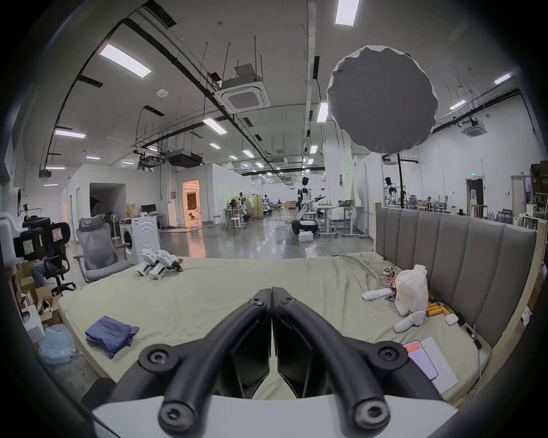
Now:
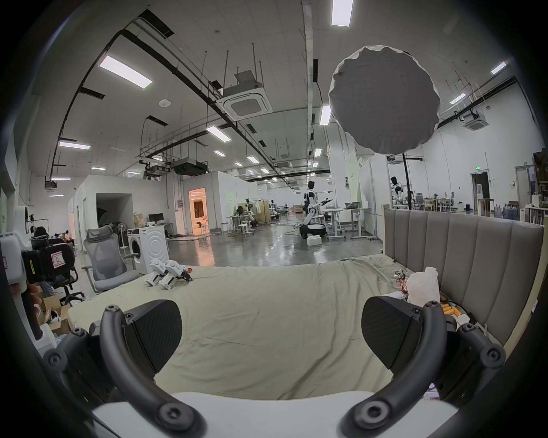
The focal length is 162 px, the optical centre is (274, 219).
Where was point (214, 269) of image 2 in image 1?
[205, 260]
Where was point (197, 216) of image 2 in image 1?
[190, 208]
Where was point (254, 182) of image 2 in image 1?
[249, 176]
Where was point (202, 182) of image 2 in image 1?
[196, 174]
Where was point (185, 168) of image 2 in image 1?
[179, 159]
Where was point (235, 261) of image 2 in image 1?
[226, 254]
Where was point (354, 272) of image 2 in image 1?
[344, 268]
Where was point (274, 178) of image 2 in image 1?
[268, 173]
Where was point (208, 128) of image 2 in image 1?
[205, 120]
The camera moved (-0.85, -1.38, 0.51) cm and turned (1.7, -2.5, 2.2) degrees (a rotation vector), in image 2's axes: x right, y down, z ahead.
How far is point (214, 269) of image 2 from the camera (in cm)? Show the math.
In image 1: (205, 260)
Lens distortion: too large to triangulate
Depth by eye ≈ 124.0 cm
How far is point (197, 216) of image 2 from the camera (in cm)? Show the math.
In image 1: (190, 208)
Lens distortion: too large to triangulate
Depth by eye ≈ 756.5 cm
